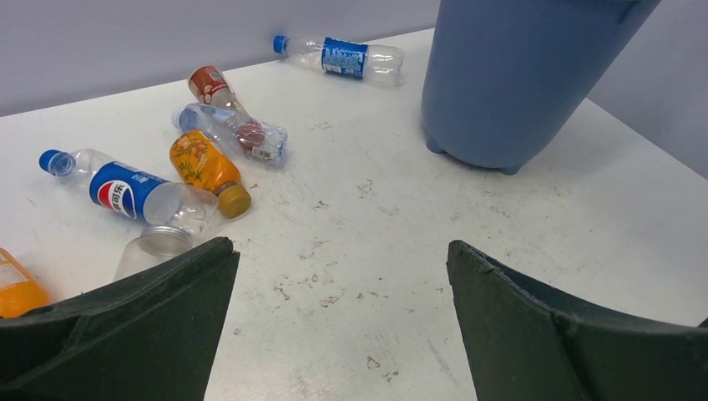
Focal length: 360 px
Question: If this photo were flipped left to right, which half would the orange bottle @ (204,165) appear in, right or left?
Answer: right

Question: When the bin @ (518,75) is dragged toward the photo's centre, which side of it trails, right or left?
Answer: right

